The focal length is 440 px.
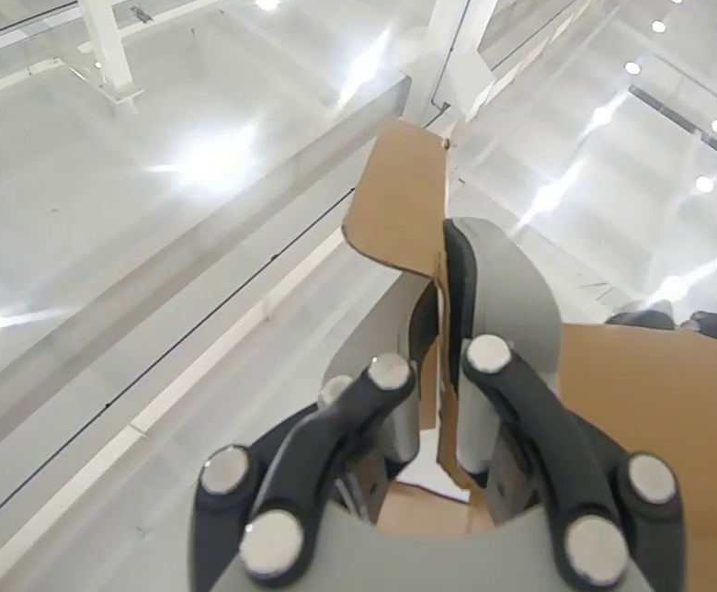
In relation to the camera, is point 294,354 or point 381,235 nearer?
point 381,235

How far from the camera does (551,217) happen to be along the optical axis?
4.481m

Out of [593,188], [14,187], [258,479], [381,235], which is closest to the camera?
[258,479]

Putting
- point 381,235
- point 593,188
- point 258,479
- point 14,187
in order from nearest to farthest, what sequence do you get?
1. point 258,479
2. point 381,235
3. point 14,187
4. point 593,188

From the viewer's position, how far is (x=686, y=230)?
13.780ft

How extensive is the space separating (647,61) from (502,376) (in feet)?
22.870

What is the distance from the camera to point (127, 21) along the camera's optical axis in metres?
3.911

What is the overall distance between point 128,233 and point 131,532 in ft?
7.780

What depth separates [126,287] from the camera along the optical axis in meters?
3.893

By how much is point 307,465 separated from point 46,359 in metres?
4.441

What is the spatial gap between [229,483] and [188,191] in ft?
14.140

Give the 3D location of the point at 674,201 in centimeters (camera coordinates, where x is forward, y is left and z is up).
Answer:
(432.2, -351.4, 102.3)

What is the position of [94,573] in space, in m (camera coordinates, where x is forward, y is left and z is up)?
(3.699, 1.996, -2.105)

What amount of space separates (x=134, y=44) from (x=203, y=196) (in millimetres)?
1602

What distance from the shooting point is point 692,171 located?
14.443 feet

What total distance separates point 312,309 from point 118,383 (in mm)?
1740

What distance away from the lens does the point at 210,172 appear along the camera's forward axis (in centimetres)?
410.3

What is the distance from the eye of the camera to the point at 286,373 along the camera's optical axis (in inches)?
168.44

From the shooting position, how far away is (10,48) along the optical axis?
3.667m

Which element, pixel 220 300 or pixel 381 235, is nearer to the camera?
pixel 381 235

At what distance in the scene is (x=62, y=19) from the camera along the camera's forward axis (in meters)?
3.669

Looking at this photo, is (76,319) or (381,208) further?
(76,319)

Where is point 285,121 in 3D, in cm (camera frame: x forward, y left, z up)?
(440.4, 70.2, 176.0)
